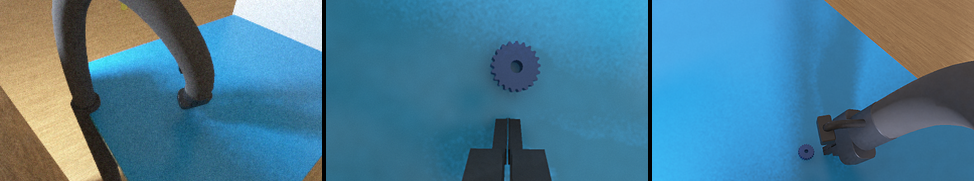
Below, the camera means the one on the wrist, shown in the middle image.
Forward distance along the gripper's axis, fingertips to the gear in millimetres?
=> 17 millimeters ahead.
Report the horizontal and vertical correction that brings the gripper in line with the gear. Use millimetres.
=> You'd go 11 millimeters to the right and 38 millimeters up.
